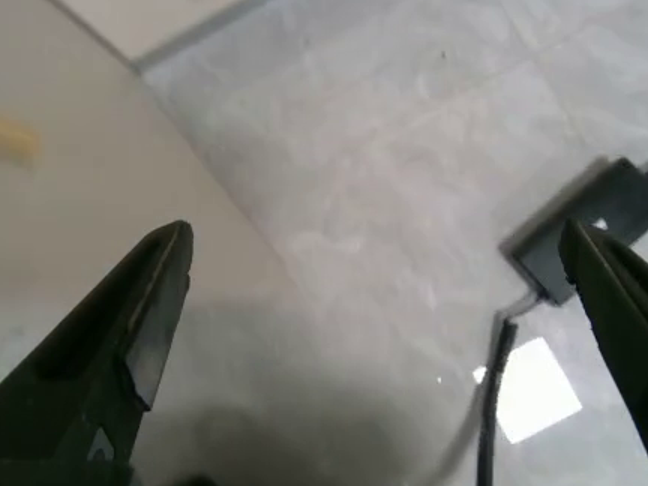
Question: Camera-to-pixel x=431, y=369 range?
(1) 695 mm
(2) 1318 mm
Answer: 1

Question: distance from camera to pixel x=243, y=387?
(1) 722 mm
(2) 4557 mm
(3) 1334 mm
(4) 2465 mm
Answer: 1

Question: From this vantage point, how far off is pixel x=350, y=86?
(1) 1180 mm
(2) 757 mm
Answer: 2

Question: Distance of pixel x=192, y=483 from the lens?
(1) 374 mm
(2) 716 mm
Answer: 2

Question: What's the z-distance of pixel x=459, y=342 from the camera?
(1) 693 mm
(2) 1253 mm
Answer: 1

